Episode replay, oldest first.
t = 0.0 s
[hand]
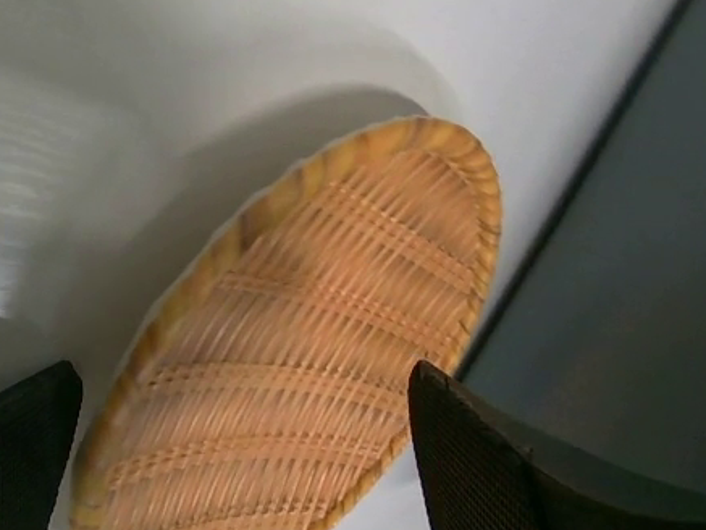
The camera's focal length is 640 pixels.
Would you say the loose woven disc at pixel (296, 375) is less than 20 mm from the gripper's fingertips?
No
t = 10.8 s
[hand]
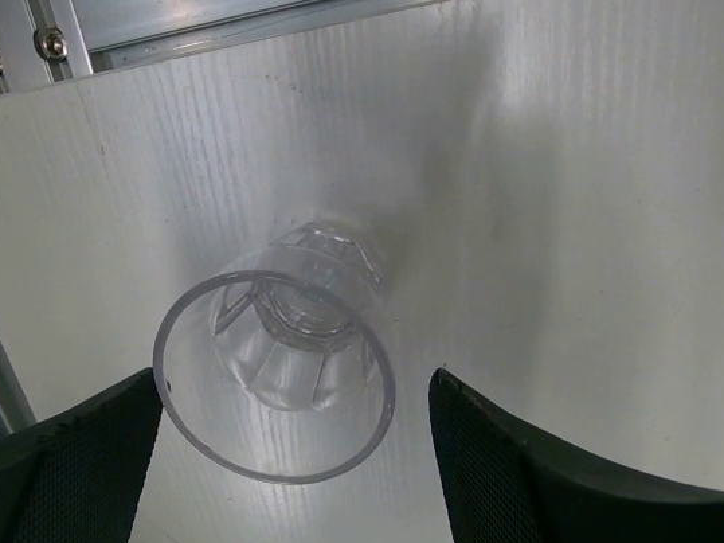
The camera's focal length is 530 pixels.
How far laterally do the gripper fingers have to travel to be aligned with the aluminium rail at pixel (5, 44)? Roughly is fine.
110 mm left
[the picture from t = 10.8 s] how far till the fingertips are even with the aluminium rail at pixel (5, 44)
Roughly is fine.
120 mm
